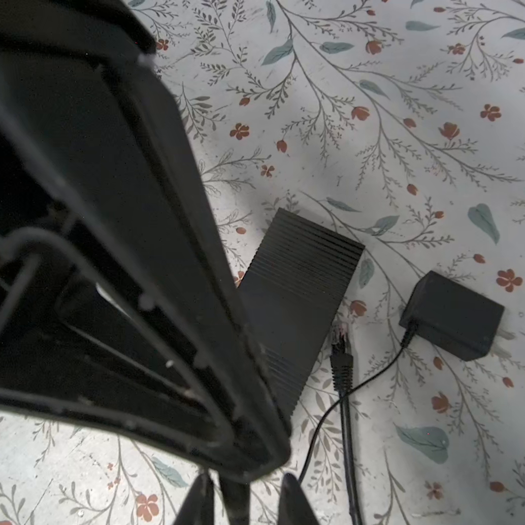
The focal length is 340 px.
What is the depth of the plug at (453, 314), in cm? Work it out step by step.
Real span ≈ 3.9 cm
Edge pixels: (439, 346), (466, 287)
Span in pixels = √((466 - 439)² + (346 - 287)²) = 65 px
Depth = focal length × real span / span in pixels = 340 × 3.9 / 65 = 20.4 cm
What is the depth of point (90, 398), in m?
0.07
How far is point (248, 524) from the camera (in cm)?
9.6
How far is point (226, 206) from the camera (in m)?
0.28
